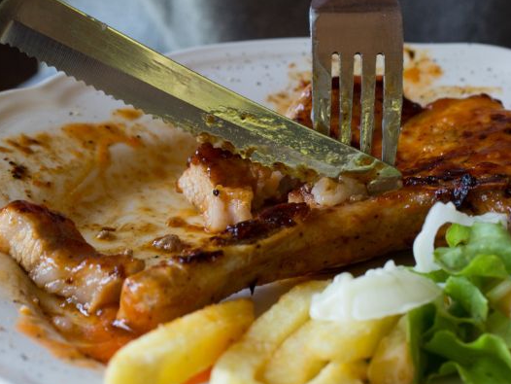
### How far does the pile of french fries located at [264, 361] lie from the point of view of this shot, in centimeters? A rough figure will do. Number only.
36

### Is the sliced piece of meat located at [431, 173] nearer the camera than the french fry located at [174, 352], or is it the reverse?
french fry

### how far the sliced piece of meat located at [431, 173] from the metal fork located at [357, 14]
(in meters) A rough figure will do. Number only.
0.05

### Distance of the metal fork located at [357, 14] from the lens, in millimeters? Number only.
459

